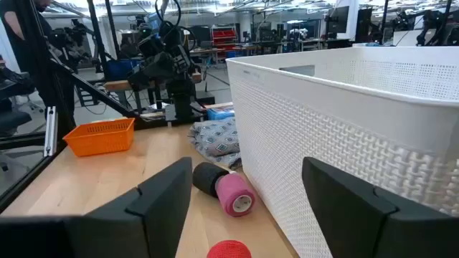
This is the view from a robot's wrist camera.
Question: The gripper should point straight at the white perforated bin @ 366,115. How far must it move in each in-plane direction?
Answer: 6.6 centimetres right, 1.7 centimetres up.

Question: how far sideways is the grey patterned cloth @ 212,135 from the tool tip
Answer: 4.8 centimetres left.

Question: Do you know how far the fingertips are from the pink roll @ 237,196?
Answer: Around 24.0 centimetres.

Question: how far do I still have to push forward to be even with the grey patterned cloth @ 212,135
Answer: Around 38.1 centimetres.

